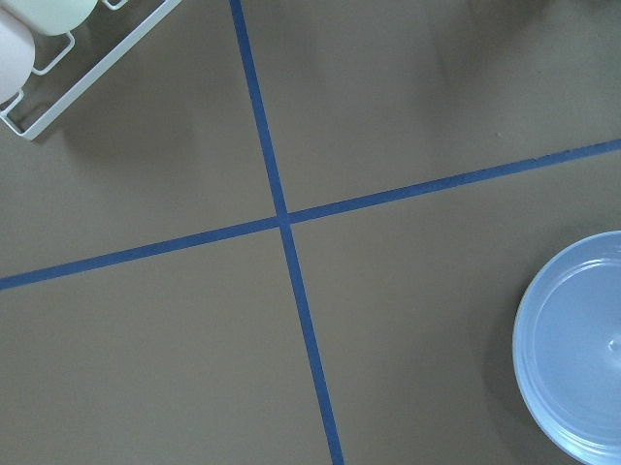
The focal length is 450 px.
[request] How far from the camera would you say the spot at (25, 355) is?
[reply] 38.6 cm
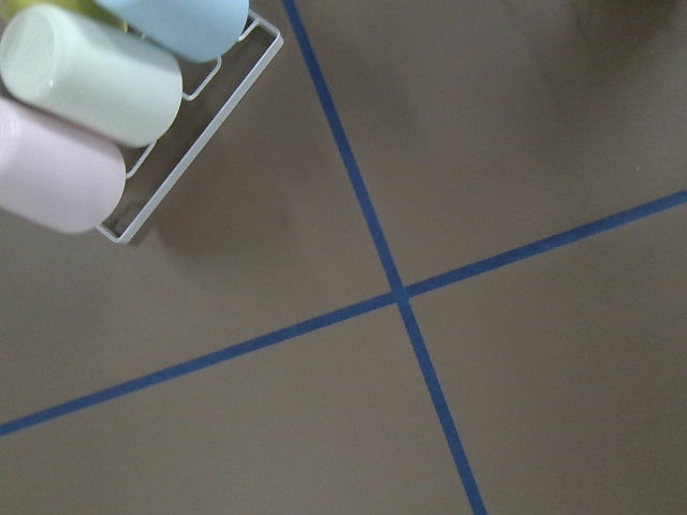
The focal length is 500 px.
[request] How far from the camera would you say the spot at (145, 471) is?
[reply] 41.1 cm
